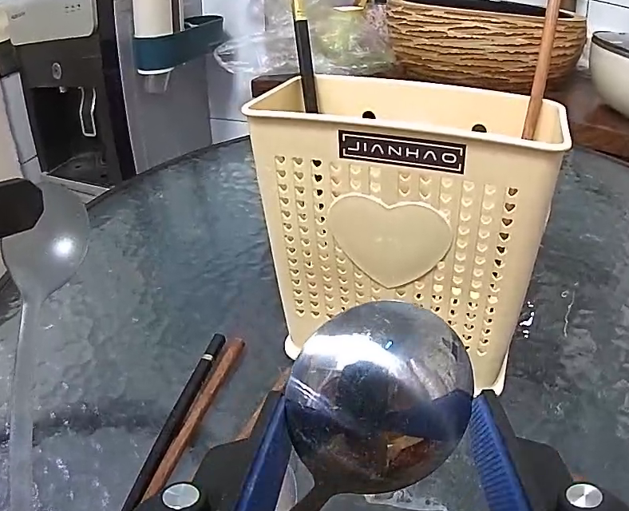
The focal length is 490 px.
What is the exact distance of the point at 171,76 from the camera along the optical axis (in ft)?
3.04

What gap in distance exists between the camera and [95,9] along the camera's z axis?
706mm

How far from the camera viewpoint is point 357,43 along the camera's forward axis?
0.85m

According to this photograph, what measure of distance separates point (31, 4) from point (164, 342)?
84.1cm

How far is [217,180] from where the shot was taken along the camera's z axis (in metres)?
0.53

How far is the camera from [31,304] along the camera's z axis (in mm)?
157

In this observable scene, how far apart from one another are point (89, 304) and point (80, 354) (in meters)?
0.06

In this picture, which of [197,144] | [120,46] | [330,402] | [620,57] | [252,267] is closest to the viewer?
[330,402]

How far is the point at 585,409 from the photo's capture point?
24.5 centimetres

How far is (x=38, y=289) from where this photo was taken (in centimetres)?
16.2

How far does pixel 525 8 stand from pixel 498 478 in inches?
42.37

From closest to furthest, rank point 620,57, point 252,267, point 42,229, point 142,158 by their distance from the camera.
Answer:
point 42,229, point 252,267, point 620,57, point 142,158

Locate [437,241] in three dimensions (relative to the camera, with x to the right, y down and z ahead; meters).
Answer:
(0.054, -0.006, 0.212)

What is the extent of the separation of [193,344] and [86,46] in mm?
699

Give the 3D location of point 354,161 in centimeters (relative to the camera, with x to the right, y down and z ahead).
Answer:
(1.7, -4.0, 20.7)

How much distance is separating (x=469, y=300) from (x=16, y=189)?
0.20m

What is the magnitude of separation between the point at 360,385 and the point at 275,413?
2.1 centimetres

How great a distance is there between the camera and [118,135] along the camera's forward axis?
2.819ft

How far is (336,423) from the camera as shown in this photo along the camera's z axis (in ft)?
0.36

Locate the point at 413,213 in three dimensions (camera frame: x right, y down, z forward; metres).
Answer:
(0.043, -0.018, 0.208)

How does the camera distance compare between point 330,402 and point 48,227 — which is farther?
point 48,227

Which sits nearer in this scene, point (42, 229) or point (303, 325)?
point (42, 229)

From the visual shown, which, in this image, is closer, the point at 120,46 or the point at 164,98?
the point at 120,46
